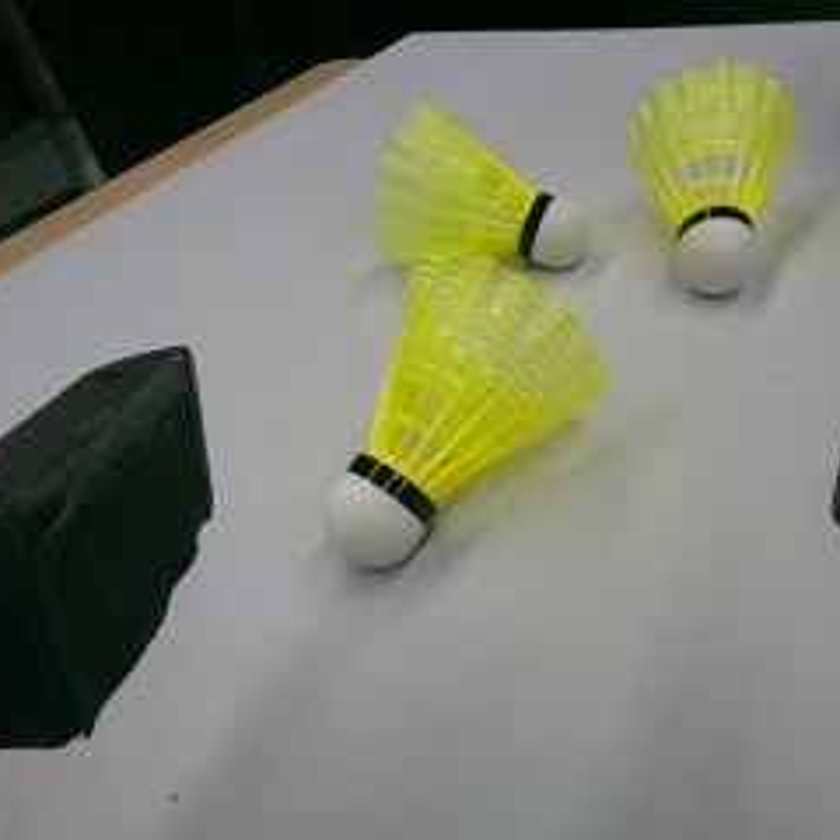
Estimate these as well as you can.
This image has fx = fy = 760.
Q: Along whichever side is longest, how long is the yellow shuttlecock seen at (712, 120)?
(1) 3 in (2) 1 in
A: (1) 3 in
Q: Could a parallel gripper set to 3 in close around the yellow shuttlecock seen at (712, 120)?
(1) Yes (2) No
A: (1) Yes
Q: How far away from the viewer does the yellow shuttlecock seen at (712, 120) sit?
(1) 5 in (2) 11 in
A: (2) 11 in
